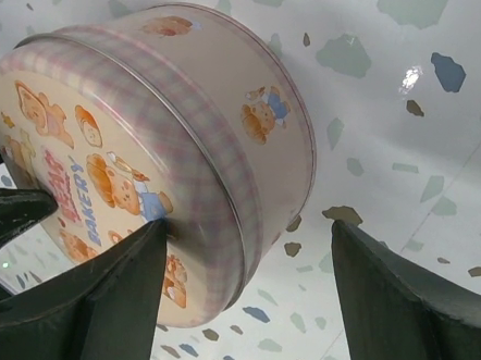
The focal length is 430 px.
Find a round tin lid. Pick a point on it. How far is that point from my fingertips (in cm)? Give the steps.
Where the fingertips would meet: pixel (249, 230), depth ≈ 14.9 cm
Round tin lid: pixel (82, 133), depth ≈ 14.6 cm
Ahead = object depth − fingertip depth = 14.6 − 14.9 = -0.3 cm
Right of the fingertips ≈ -5.7 cm
Down from the fingertips ≈ -3.3 cm
Distance = √(ahead² + right² + down²) = √((-0.3)² + (-5.7)² + (-3.3)²) = 6.6 cm
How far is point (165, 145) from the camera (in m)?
0.131
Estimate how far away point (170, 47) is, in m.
0.150
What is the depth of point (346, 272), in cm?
12.8
